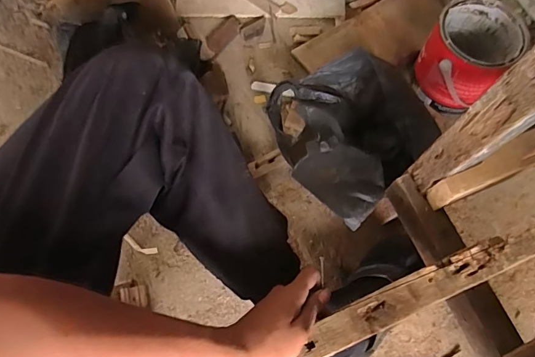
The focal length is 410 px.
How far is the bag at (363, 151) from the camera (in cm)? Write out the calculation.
Edges: (279, 82), (393, 182)
Real span ~ 25.9 cm
Span in pixels = sqrt((393 - 279)**2 + (182 - 82)**2) = 152 px
Depth = focal length * real span / span in pixels = 410 * 25.9 / 152 = 69.9 cm
